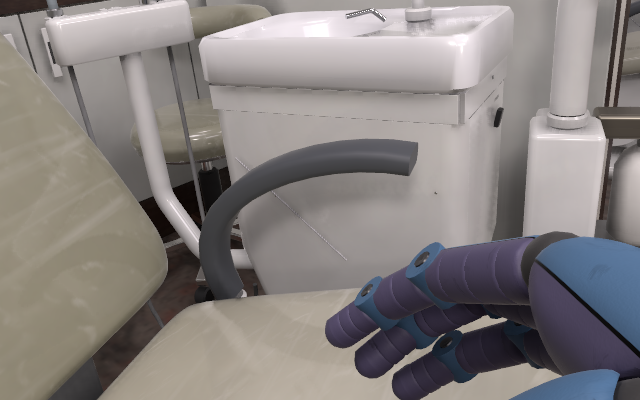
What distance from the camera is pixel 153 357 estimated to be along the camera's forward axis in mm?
691

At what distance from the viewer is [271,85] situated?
2.736ft

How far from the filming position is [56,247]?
26.81 inches

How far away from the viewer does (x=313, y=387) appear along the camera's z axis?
0.547 meters

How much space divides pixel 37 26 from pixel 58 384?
3.588ft

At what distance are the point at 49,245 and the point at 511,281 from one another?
25.65 inches

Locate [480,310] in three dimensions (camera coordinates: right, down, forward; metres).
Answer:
(0.055, 0.038, 0.196)

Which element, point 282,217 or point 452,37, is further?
point 282,217

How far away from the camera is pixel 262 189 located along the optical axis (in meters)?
0.737

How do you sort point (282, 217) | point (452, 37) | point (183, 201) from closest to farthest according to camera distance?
1. point (452, 37)
2. point (282, 217)
3. point (183, 201)

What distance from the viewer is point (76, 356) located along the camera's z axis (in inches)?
26.20

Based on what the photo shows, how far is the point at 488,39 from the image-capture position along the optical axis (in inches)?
29.11

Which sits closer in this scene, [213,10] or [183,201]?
[213,10]

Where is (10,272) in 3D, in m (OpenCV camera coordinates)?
(-0.341, 0.080, 0.624)

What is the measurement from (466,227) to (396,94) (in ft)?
0.726

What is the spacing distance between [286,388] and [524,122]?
785 mm

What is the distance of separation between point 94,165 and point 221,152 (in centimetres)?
60.0

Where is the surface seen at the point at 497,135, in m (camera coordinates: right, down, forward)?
(0.290, -0.105, 0.926)

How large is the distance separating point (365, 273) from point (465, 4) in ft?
1.910

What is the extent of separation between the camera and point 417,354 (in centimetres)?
54.5

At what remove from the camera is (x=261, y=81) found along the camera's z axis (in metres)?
0.836

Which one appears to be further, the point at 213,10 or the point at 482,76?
the point at 213,10

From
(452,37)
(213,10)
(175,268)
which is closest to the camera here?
(452,37)
